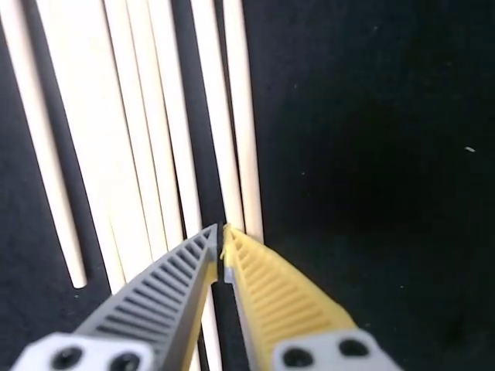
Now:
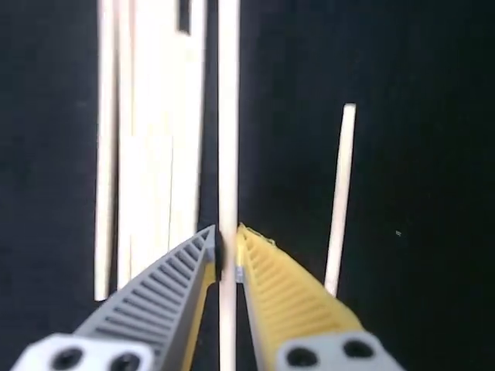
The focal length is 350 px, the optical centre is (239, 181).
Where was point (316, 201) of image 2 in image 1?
[343, 119]
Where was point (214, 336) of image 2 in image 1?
[230, 304]
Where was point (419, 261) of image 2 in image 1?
[489, 181]
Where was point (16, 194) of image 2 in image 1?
out of view
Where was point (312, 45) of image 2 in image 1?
out of view
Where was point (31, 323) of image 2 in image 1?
[10, 317]
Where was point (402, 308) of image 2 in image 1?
[465, 242]
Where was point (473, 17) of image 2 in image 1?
out of view
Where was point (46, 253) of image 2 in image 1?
out of view
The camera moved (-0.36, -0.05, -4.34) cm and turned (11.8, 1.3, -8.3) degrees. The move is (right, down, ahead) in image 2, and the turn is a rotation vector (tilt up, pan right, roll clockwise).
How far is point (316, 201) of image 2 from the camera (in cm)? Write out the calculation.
Match in image 1: (343, 119)
Lens distortion: small
Without the rotation = (343, 119) rotated by (-11.8, -1.3, 8.3) degrees = (336, 206)
Parallax in x = 336 - 316 = 20 px
Pixels from centre = 336 - 239 = 97 px
Depth = (focal length * move right - pixels from centre * move ahead) / parallax = (350 * (-0.36) - 97 * (-4.34)) / 20 = (-126 - (-420.98)) / 20 = 294.98 / 20 = 14.7 cm
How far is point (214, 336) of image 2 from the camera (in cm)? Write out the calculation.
Match in image 1: (230, 304)
Lens distortion: small
Without the rotation = (230, 304) rotated by (-11.8, -1.3, 8.3) degrees = (196, 389)
Parallax in y = 389 - 336 = 53 px
Pixels from centre = 389 - 181 = 208 px
Depth = (focal length * move down - pixels from centre * move ahead) / parallax = (350 * (-0.05) - 208 * (-4.34)) / 53 = (-17.5 - (-902.72)) / 53 = 885.22 / 53 = 16.7 cm
